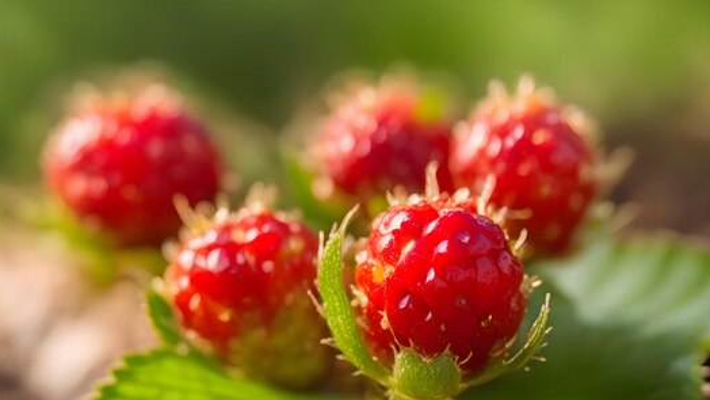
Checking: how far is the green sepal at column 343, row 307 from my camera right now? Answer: 13.6cm.
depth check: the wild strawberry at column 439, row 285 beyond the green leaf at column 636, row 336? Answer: No.
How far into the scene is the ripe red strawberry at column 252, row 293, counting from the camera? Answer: 14.5cm.
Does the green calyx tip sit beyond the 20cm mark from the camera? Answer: No.
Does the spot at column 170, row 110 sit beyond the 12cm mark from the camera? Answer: Yes.
